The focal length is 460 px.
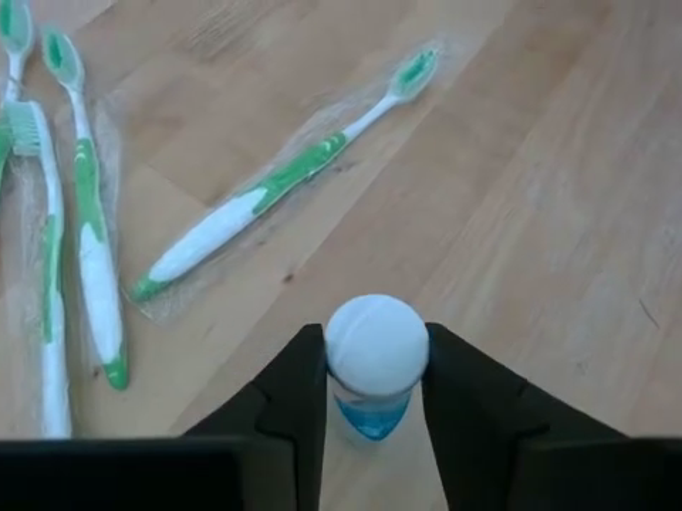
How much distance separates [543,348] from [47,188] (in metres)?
0.225

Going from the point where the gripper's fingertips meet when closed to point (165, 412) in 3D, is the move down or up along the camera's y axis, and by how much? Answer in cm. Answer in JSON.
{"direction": "down", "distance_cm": 4.0}

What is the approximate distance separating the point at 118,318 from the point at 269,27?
179 millimetres

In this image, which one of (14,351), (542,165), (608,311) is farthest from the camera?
(542,165)

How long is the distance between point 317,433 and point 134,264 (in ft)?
0.479

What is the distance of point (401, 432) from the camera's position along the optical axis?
175 mm

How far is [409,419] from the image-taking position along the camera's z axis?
17.7cm

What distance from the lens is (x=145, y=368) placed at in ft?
0.583

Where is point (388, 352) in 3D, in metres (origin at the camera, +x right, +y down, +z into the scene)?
(0.010, 0.020, 0.094)

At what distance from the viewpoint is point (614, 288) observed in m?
0.204

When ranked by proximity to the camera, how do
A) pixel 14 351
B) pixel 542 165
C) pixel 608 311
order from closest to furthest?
1. pixel 14 351
2. pixel 608 311
3. pixel 542 165

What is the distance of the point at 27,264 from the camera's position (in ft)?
0.630

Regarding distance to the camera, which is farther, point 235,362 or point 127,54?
point 127,54

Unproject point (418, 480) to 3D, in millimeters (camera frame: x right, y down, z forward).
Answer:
(28, 83, 168)

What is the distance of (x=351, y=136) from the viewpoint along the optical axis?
0.228 meters

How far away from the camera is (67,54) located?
0.225 m

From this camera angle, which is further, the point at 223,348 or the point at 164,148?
the point at 164,148

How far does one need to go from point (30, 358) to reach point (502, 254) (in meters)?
0.202

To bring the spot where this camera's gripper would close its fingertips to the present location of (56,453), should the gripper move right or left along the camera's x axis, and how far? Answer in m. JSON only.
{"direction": "left", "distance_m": 0.028}

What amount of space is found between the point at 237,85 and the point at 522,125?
148 millimetres

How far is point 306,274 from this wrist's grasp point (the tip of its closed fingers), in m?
0.092

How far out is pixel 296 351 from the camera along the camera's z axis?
88 mm

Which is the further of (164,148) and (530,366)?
(164,148)

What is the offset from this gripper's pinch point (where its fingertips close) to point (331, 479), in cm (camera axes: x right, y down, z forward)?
(-1.0, 6.2, 5.7)

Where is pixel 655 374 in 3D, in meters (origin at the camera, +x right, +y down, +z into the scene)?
(0.128, 0.048, 0.190)

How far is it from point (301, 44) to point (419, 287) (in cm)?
15.2

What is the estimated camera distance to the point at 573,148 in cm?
23.5
